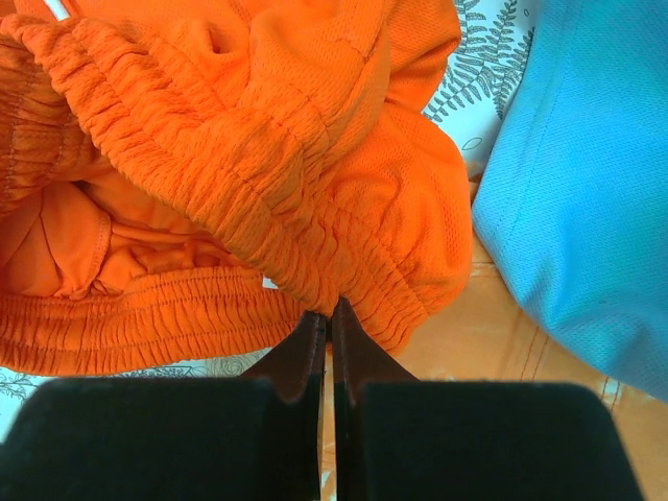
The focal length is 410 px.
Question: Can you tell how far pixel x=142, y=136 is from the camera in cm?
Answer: 12.9cm

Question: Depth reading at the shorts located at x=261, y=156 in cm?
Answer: 12.6cm

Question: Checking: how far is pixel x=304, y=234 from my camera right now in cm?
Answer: 14.1cm

